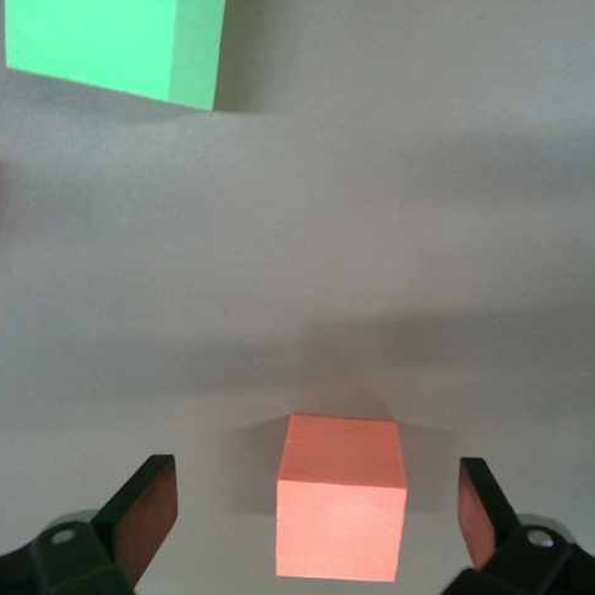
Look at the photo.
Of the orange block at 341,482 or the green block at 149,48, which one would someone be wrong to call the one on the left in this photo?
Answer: the orange block
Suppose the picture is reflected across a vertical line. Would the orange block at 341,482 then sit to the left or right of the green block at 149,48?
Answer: left
